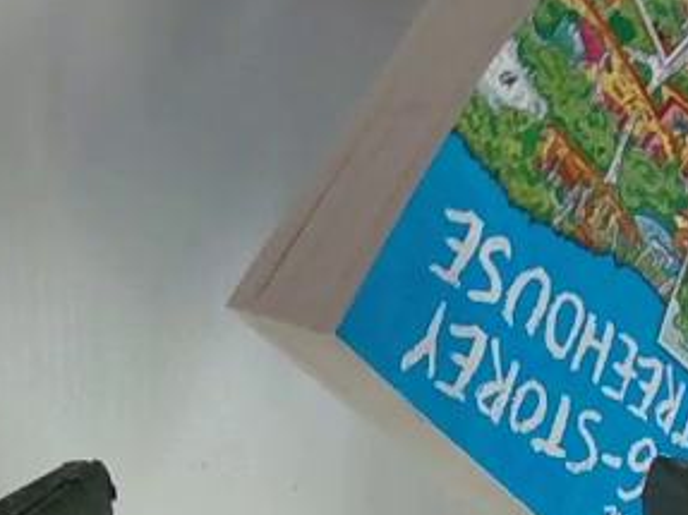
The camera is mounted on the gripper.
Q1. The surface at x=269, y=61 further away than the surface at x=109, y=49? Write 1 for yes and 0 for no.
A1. 1

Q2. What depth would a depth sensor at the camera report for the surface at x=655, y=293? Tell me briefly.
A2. 9.3 inches from the camera.

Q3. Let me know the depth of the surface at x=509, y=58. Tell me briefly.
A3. Roughly 8.1 inches from the viewpoint.

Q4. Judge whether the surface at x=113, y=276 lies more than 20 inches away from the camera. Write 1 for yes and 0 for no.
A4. 0

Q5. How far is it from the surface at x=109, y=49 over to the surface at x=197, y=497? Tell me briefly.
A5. ~5.7 inches

